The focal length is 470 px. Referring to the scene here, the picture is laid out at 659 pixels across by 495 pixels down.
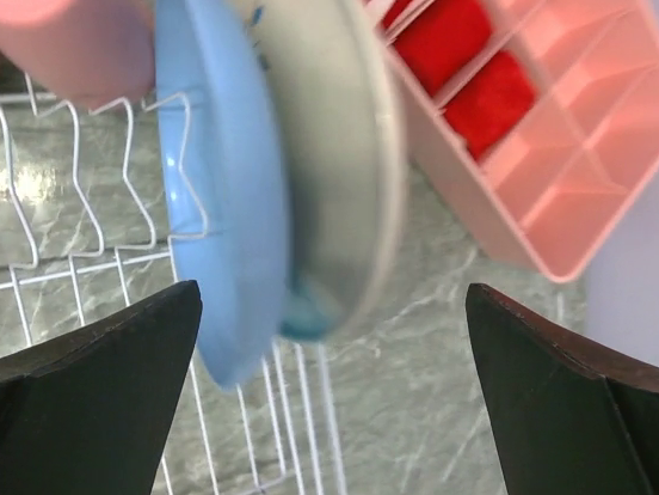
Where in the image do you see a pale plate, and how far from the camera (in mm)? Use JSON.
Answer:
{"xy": [338, 156], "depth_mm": 194}

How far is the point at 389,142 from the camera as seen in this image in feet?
0.550

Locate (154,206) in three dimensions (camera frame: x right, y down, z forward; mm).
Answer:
(-125, -30, 338)

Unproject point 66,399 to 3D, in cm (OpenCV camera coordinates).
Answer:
(-4.6, 2.7, 8.3)

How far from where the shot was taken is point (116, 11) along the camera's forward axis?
0.722 feet

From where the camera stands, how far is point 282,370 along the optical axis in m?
0.386

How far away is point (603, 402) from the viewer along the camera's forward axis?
0.068m

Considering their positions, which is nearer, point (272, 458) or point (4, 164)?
point (4, 164)

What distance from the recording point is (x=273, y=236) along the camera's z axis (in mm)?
158

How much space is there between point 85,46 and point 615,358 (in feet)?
0.789

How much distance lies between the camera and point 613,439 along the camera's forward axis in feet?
0.216

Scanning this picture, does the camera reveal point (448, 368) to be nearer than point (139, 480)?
No

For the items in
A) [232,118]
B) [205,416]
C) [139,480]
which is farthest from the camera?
[205,416]

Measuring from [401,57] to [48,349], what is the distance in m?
0.311

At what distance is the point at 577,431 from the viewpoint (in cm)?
7.7

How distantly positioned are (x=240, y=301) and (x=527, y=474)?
9.8 cm

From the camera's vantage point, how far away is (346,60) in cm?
17.8

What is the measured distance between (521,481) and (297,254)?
143 millimetres

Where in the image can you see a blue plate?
(225, 227)
